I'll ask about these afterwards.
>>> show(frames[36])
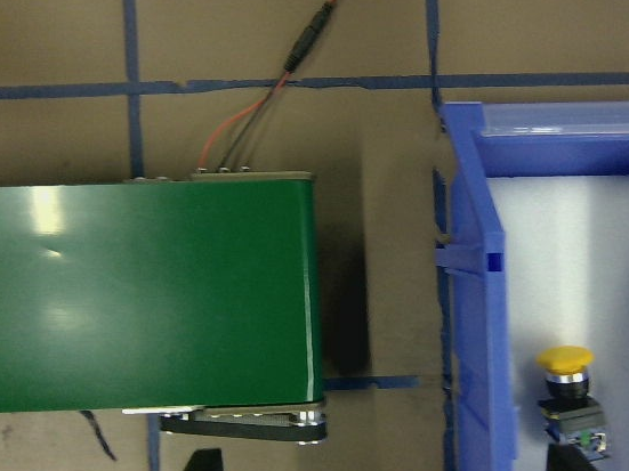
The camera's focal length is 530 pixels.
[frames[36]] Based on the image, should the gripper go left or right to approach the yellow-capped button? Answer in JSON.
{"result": "right"}
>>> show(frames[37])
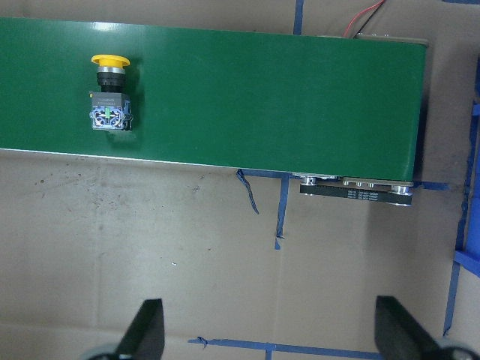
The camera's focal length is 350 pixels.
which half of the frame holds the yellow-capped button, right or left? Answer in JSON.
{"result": "left"}
